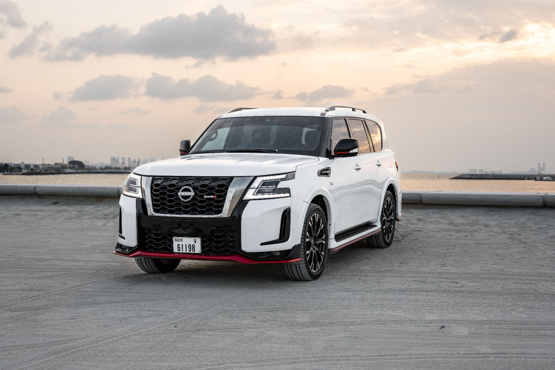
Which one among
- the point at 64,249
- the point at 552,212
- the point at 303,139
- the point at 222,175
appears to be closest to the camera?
the point at 222,175

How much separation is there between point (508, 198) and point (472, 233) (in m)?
1.91

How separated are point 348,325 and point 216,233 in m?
1.92

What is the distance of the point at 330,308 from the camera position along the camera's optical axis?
546 cm

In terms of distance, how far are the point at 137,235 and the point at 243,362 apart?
2.97 metres

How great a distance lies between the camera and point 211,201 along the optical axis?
20.4 ft

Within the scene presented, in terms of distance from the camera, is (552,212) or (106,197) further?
(106,197)

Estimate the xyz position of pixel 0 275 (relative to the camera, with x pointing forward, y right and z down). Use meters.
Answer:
(7.24, -3.37, 1.10)

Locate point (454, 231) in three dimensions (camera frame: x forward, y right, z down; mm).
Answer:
(11445, 3407, 890)

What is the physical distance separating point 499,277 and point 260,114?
3669 millimetres

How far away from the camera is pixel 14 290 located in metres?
6.34

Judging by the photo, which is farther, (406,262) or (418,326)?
(406,262)

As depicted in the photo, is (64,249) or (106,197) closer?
(64,249)

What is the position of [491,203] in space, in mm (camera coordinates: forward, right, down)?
(12695, 4551, 389)

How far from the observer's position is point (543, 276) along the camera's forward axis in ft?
23.6

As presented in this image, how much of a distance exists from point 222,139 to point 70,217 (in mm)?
7220

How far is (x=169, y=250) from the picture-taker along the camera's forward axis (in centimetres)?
642

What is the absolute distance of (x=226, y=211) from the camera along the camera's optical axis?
6164 millimetres

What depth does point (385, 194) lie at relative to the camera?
9.43 metres

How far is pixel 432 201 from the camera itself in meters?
13.1

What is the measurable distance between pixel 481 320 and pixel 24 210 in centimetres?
1241

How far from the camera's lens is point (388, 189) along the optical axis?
32.2ft

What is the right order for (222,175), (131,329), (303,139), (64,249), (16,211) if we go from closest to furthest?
(131,329)
(222,175)
(303,139)
(64,249)
(16,211)
